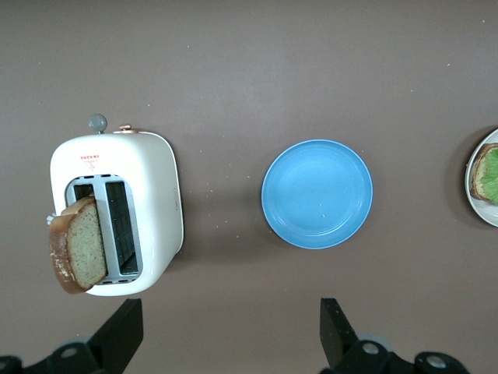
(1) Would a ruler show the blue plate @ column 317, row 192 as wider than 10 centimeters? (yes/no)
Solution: yes
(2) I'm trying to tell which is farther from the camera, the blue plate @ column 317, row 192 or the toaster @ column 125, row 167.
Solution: the blue plate
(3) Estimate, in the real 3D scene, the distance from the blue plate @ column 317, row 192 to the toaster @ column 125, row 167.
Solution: 329 millimeters
